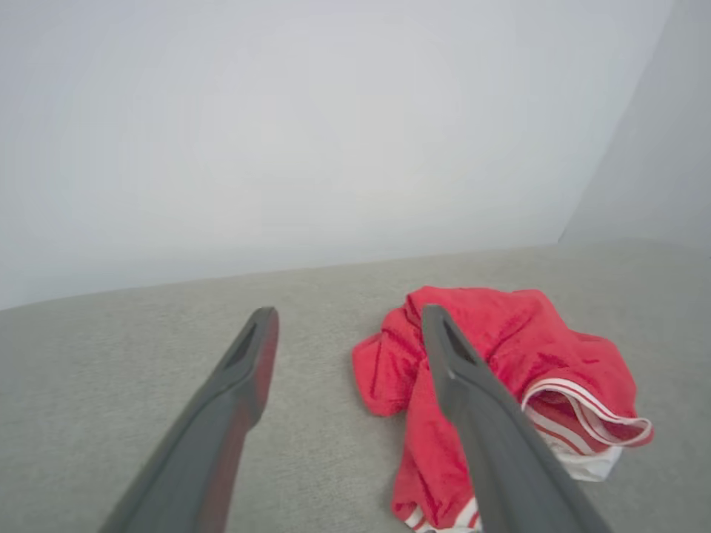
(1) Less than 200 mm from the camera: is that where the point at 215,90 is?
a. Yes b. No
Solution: b. No
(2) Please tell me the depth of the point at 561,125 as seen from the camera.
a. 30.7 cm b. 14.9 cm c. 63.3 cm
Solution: c. 63.3 cm
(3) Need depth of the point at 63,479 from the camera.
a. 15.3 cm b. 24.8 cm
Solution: b. 24.8 cm
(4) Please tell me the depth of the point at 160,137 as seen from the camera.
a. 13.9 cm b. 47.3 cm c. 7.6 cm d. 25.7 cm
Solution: b. 47.3 cm
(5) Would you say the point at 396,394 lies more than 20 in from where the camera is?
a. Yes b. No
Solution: b. No
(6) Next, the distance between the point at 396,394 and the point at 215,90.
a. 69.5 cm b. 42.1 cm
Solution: b. 42.1 cm
